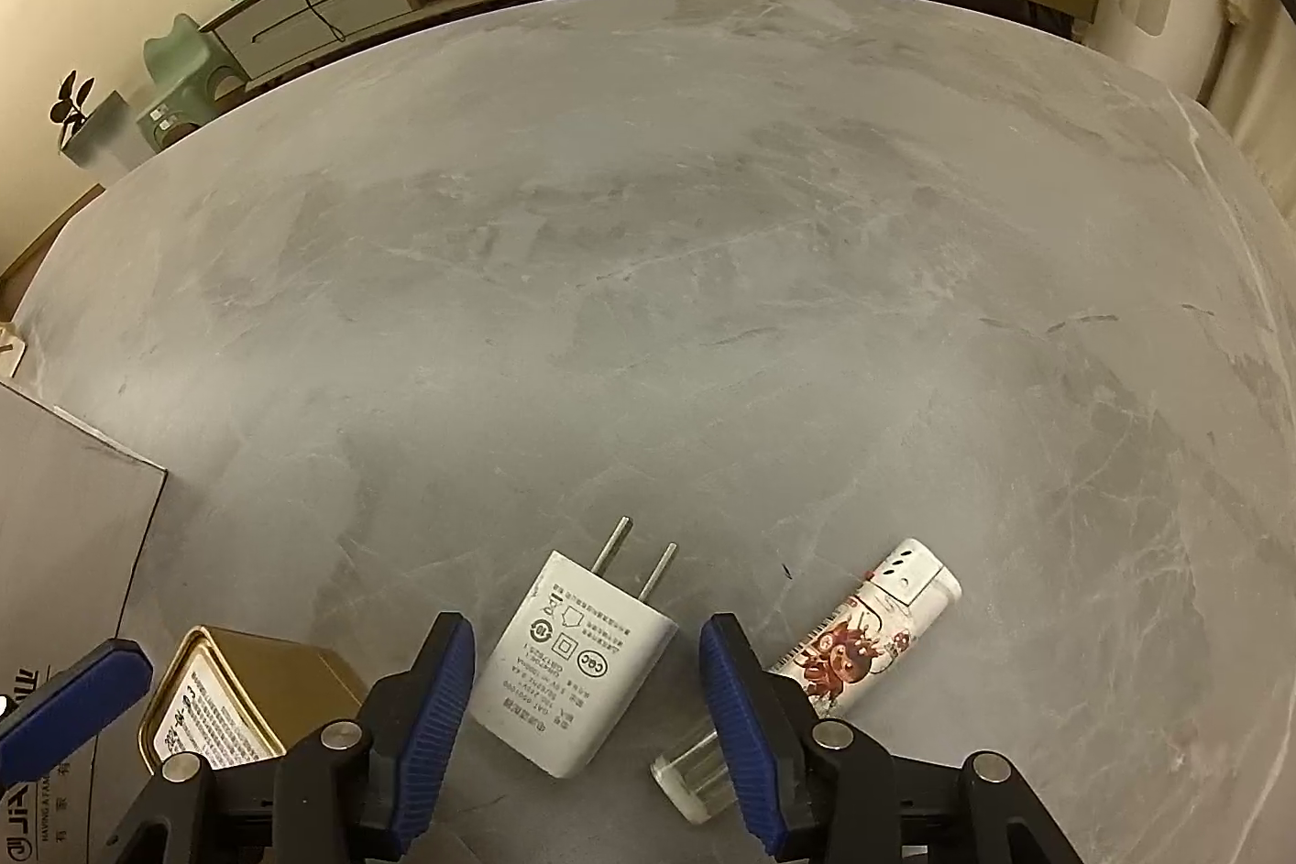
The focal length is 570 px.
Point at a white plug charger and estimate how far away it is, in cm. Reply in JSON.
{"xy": [577, 676], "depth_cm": 11.4}
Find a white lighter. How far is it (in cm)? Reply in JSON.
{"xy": [862, 639], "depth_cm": 10.9}
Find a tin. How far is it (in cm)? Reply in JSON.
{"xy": [247, 704], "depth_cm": 9.7}
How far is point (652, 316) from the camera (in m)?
0.162
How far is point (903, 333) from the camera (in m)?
0.140
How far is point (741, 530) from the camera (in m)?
0.135
